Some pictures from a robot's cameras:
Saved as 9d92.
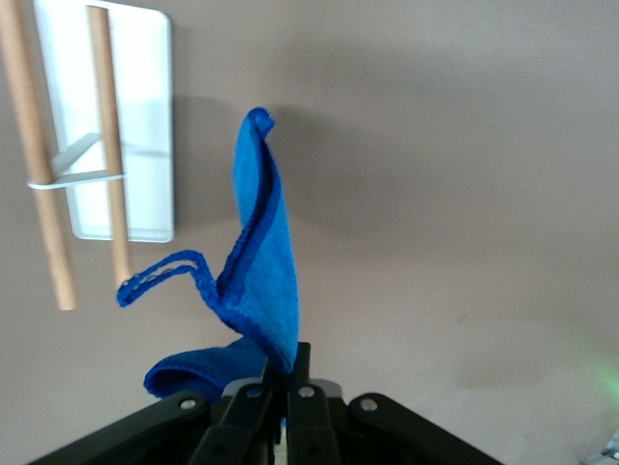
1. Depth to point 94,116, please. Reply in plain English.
It's about 36.7 cm away.
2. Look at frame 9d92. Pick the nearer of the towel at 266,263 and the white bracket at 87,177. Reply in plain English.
The towel is nearer.
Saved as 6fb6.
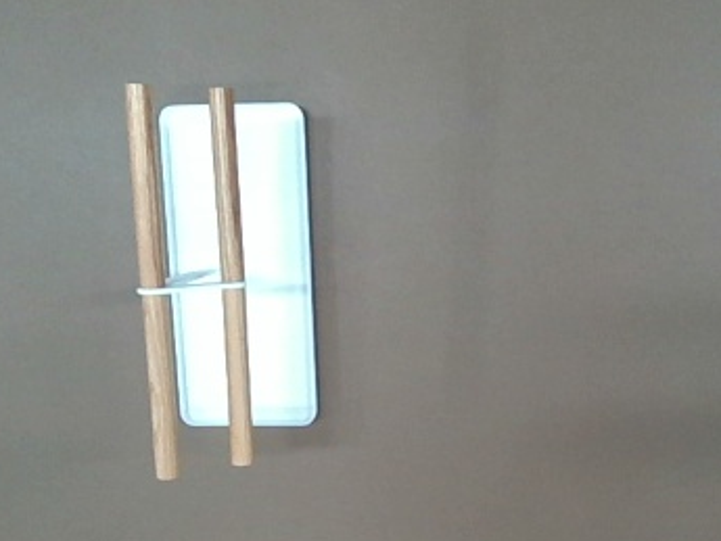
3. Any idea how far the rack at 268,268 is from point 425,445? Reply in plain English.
I'd say 18.0 cm.
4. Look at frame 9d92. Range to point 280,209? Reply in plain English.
16.3 cm or so.
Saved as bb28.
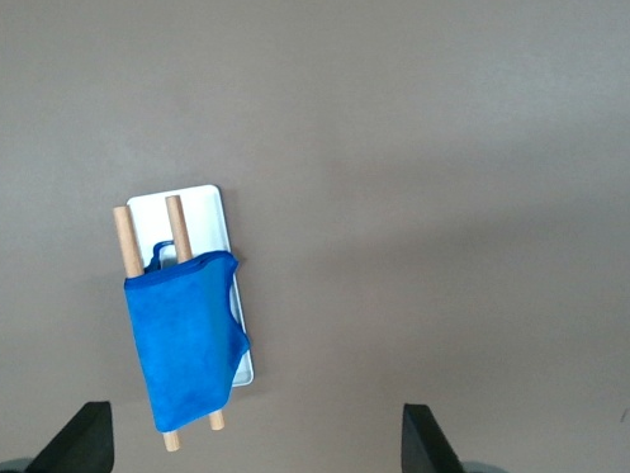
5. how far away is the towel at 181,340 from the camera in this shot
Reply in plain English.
Roughly 45.7 cm from the viewpoint.
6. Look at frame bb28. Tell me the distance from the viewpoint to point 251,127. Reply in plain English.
Around 54.9 cm.
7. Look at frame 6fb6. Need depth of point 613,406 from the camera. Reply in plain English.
59.3 cm.
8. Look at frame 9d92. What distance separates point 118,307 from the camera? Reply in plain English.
About 48.7 cm.
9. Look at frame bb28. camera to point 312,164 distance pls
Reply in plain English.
About 55.8 cm from the camera.
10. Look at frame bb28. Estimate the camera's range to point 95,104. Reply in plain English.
I'd say 53.7 cm.
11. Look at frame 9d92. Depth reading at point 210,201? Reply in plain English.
It's about 43.7 cm away.
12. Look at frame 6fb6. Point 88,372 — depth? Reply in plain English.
Point 88,372 sits about 65.3 cm away.
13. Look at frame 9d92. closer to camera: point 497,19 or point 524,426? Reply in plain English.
Point 497,19, it seems.
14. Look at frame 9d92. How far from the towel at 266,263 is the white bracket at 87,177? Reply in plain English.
~21.3 cm
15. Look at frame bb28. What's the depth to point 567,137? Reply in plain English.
About 56.8 cm.
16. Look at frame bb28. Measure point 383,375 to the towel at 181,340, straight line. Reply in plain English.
About 26.0 cm, straight-line.
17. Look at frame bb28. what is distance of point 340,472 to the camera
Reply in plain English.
61.0 cm or so.
